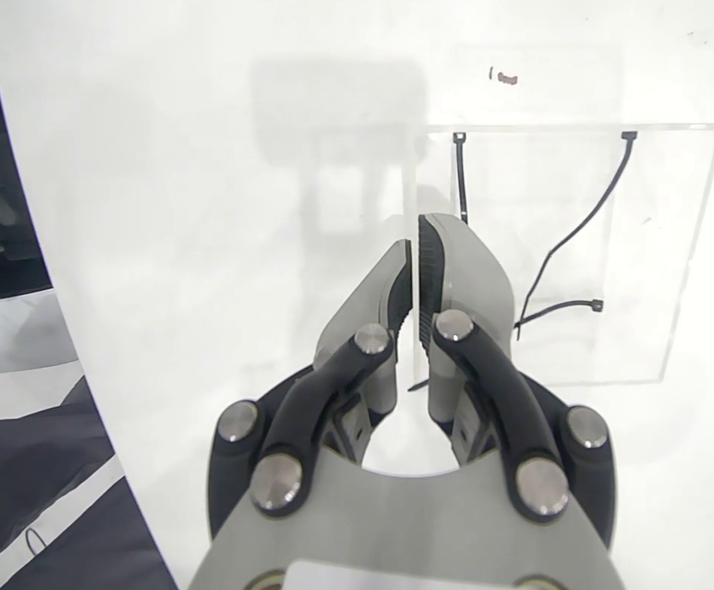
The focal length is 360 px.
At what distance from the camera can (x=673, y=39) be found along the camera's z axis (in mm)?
108

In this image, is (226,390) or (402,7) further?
(226,390)

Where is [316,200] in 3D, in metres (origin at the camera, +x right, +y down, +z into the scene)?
(-0.016, -0.040, 0.151)

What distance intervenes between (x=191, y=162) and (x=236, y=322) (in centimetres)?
7.4

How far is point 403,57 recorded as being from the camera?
12.4 cm

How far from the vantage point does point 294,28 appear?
0.409 ft

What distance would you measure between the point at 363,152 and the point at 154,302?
11.9 cm

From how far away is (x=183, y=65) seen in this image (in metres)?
0.13

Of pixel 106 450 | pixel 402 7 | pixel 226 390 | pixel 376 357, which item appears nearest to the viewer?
pixel 376 357

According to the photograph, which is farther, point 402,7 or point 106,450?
point 106,450

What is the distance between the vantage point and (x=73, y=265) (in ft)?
0.56

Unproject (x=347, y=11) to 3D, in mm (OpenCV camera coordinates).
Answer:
(-4, -105, 120)

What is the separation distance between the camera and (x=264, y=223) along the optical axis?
157 mm

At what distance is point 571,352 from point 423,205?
102mm

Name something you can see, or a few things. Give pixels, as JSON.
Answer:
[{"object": "curved black zip tie", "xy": [585, 223]}]

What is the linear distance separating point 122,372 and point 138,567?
1.565ft

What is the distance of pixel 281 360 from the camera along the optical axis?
7.25 inches

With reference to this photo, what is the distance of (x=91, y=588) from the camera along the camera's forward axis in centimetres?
48.3
